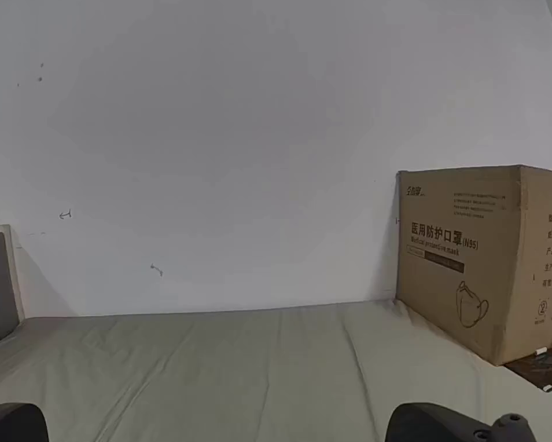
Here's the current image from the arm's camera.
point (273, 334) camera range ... 36.9 in
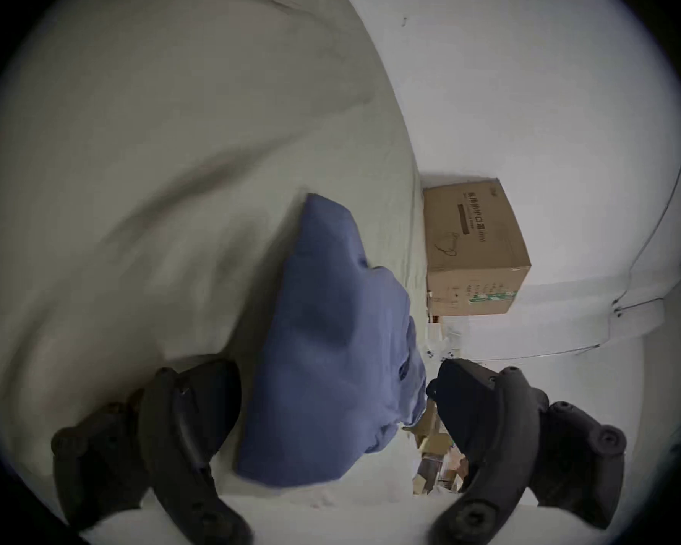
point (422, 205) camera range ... 36.9 in
